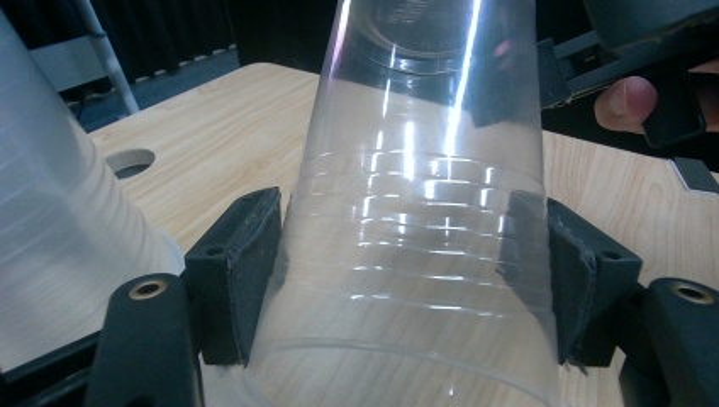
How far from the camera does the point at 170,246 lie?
102 millimetres

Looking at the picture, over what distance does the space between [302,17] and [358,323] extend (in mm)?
1314

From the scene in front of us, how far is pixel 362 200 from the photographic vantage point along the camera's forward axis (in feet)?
0.25

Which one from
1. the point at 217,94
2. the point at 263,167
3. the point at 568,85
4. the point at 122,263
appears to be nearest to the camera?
the point at 122,263

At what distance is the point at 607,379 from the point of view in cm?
17.4

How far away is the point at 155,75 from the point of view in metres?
2.12

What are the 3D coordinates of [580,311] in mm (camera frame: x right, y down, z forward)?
(42, 20, 69)

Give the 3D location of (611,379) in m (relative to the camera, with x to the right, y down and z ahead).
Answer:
(0.120, 0.084, 0.174)

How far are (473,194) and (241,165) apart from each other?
27.6 centimetres

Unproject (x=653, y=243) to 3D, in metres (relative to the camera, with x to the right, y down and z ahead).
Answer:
(0.194, 0.026, 0.240)

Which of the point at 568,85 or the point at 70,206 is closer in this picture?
the point at 70,206

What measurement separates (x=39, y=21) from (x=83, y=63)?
0.45 m

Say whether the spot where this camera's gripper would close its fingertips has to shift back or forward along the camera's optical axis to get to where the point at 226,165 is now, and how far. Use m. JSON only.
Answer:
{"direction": "forward", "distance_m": 0.206}

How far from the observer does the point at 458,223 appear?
74mm

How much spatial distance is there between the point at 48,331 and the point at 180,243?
0.597ft

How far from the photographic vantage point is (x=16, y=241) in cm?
6.8

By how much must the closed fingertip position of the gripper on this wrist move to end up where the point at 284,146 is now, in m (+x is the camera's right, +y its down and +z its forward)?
(-0.080, -0.061, 0.229)

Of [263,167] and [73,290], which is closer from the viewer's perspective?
[73,290]

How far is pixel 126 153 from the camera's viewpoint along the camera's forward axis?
0.34 metres

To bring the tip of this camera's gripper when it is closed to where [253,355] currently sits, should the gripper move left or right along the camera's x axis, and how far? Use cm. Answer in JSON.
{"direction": "left", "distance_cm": 3.1}

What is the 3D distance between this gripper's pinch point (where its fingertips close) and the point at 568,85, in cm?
8.6

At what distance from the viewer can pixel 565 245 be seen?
0.236 feet

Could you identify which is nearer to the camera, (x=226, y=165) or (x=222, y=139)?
(x=226, y=165)

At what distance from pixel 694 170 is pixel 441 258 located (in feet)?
1.13

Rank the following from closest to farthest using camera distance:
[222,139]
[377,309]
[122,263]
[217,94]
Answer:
[377,309], [122,263], [222,139], [217,94]

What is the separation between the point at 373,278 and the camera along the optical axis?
0.234 ft

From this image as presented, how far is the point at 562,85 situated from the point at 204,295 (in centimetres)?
13.6
